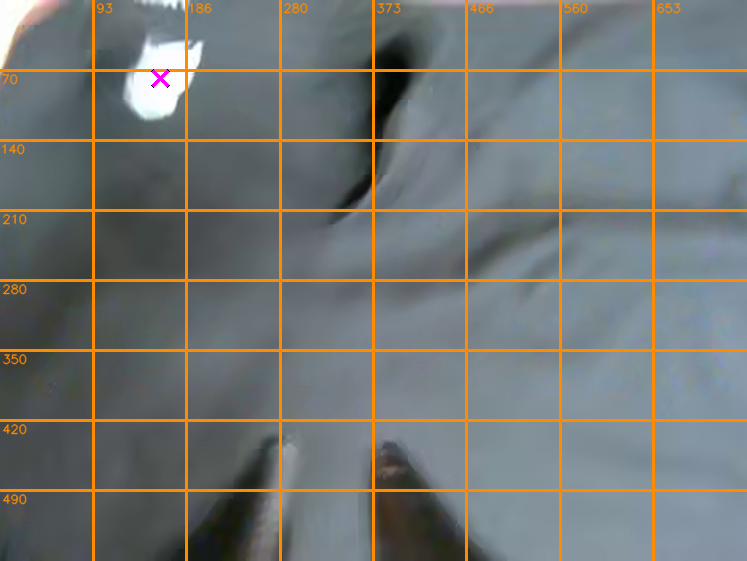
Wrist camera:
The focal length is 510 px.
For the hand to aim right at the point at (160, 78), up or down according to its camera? Shift up.
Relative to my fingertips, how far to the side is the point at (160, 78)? Around 2.4in to the left.
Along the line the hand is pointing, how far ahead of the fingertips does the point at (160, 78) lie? 4.8in.
